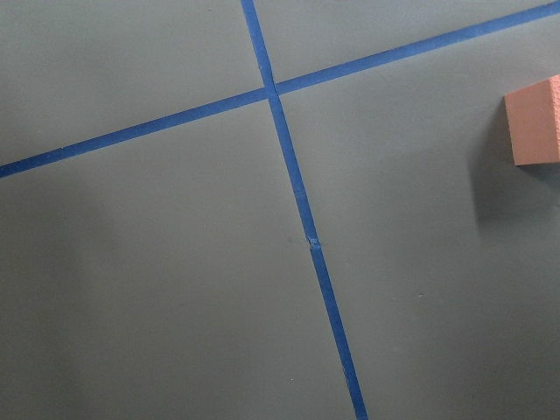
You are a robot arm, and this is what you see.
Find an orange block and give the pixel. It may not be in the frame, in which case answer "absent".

(x=536, y=122)

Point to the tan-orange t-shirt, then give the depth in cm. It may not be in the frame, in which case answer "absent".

absent

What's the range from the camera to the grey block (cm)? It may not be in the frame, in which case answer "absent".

absent

